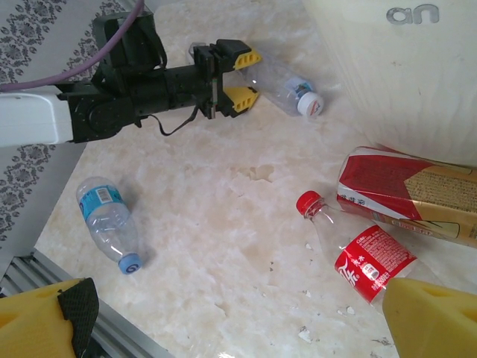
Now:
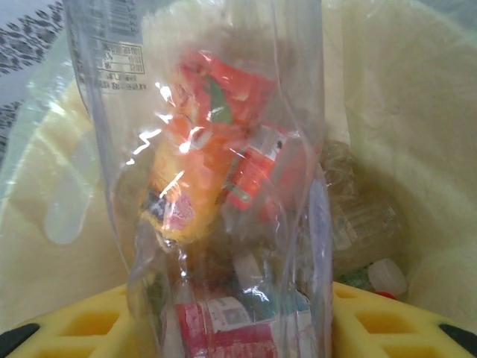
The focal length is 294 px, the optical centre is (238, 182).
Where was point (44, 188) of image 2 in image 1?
out of view
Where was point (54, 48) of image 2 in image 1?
out of view
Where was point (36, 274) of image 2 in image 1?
out of view
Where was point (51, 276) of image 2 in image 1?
out of view
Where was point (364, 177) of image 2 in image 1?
out of view
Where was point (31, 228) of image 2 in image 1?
out of view
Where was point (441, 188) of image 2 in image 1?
out of view
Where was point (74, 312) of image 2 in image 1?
on the gripper
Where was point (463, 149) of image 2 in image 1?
out of view
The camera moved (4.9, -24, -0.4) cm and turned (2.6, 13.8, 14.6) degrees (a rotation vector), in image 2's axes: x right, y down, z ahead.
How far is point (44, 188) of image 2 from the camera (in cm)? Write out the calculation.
Match in image 1: out of view, so can't triangulate
Estimated depth ≈ 19.3 cm
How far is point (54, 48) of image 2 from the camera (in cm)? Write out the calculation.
Match in image 1: out of view, so can't triangulate
Estimated depth ≈ 18.6 cm
